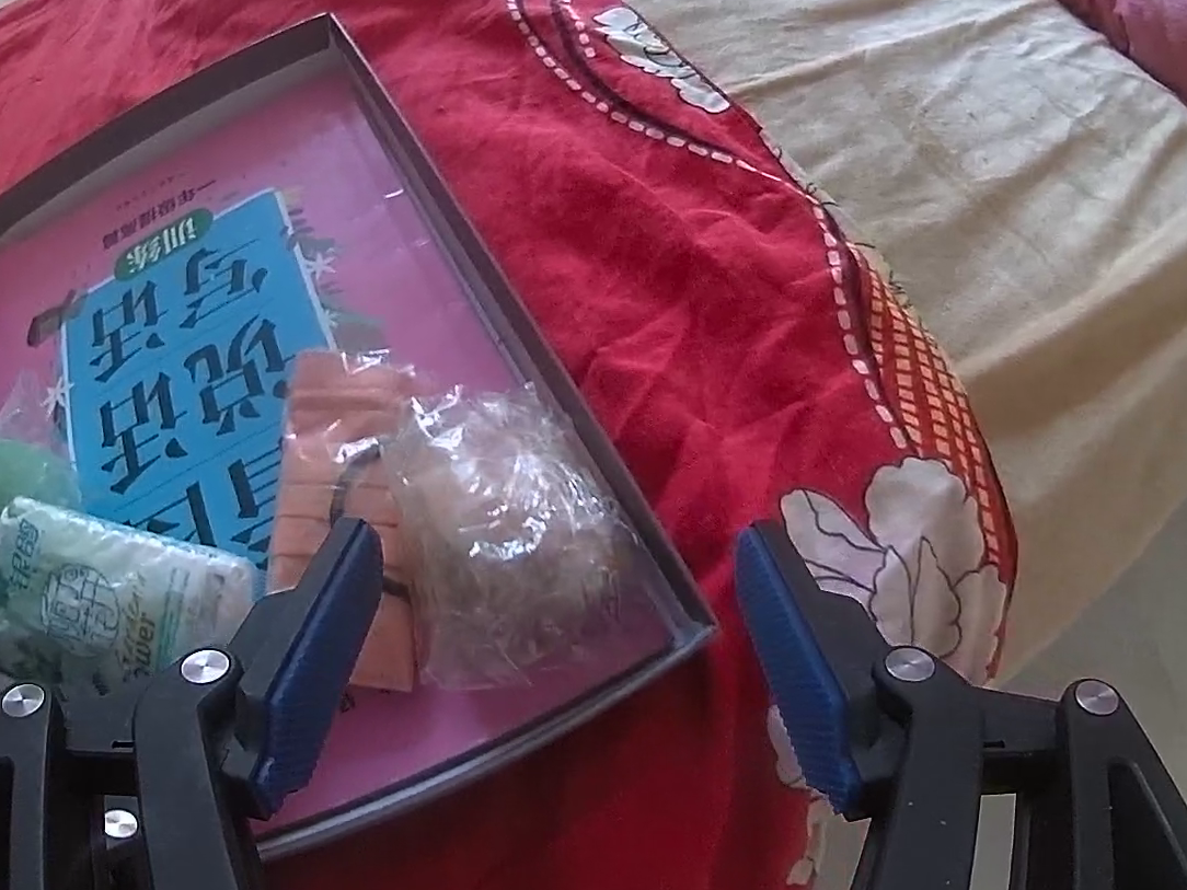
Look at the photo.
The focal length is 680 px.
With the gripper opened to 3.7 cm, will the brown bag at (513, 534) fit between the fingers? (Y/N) N
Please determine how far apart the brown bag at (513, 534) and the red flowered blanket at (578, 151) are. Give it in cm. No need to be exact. 16 cm
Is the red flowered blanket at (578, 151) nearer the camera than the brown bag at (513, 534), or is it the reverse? The brown bag
